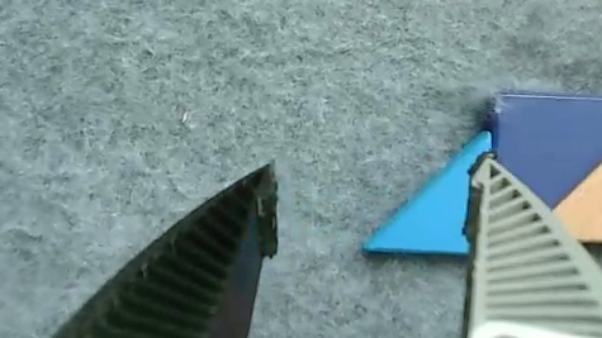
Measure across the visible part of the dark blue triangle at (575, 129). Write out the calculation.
Real size ≈ 2.5 cm
Endpoints: (574, 187), (576, 96)
Apparent size = sqrt((576 - 574)^2 + (187 - 96)^2) = 91 px
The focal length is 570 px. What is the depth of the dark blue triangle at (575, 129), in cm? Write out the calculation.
Distance from the camera = focal length * real size / apparent size = 570 * 2.5 / 91 = 15.7 cm
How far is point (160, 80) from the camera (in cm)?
16.9
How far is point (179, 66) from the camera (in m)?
0.17
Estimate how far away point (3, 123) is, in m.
0.17
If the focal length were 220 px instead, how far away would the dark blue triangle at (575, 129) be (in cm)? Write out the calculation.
Distance from the camera = focal length * real size / apparent size = 220 * 2.5 / 91 = 6.0 cm
